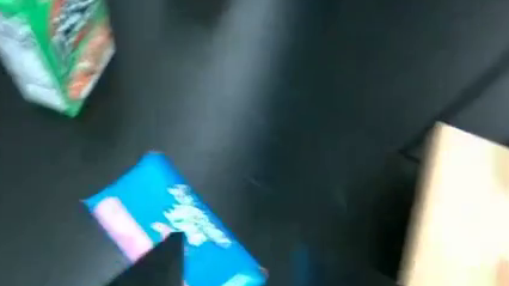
in this photo, which way does the green cereal carton at (x=38, y=11) have to slide to end up at the blue carton at (x=147, y=206): right or left?
A: left
B: right
-> B
Moving the green cereal carton at (x=38, y=11) toward the blue carton at (x=147, y=206): up or down, as seen in the picture?
A: up
B: down
-> B
